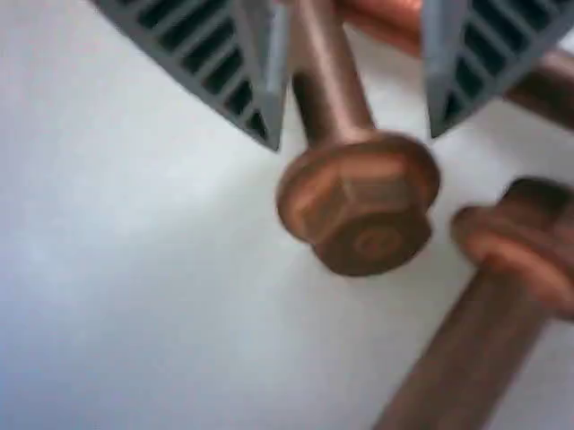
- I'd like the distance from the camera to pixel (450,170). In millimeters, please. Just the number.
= 123
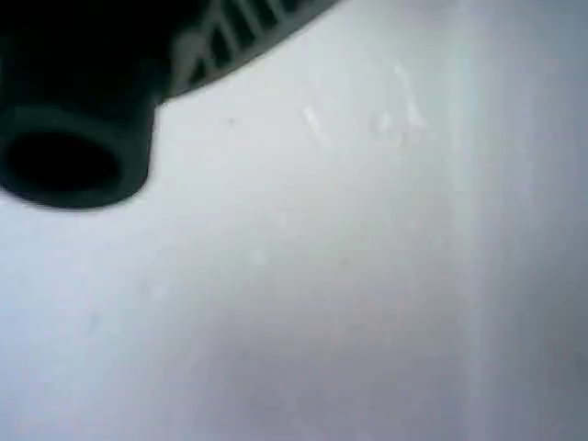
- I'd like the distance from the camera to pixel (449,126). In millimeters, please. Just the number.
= 215
